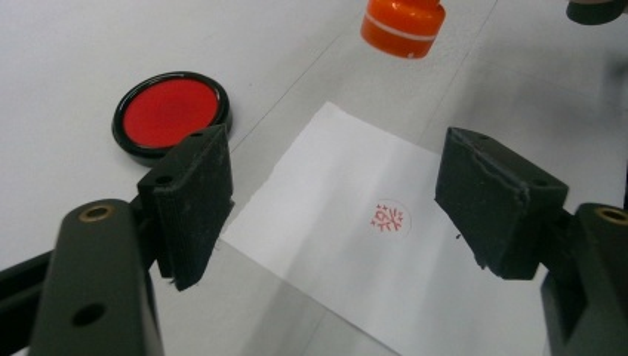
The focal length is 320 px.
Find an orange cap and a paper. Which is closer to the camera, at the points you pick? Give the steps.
Orange cap: pixel (402, 22), depth ≈ 10.2 cm
Paper: pixel (342, 226), depth ≈ 16.6 cm
Depths: 10.2 < 16.6
Answer: orange cap
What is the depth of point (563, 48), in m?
0.24
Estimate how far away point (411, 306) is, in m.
0.14
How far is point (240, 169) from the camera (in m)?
0.18
